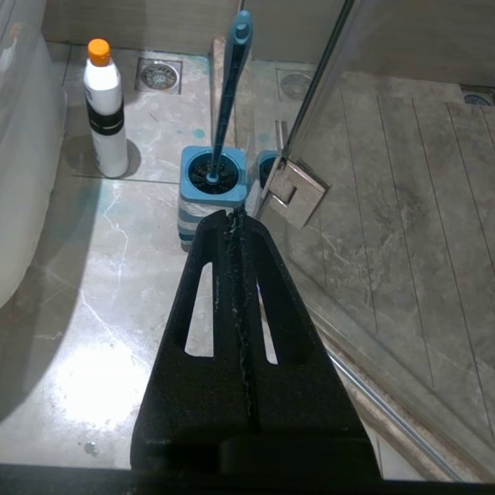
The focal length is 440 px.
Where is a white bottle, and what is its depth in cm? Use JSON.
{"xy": [104, 93], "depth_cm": 62.3}
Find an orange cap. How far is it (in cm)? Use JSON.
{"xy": [97, 47], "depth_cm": 59.4}
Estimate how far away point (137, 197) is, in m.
0.769
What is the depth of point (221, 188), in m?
0.617
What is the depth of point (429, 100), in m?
0.323
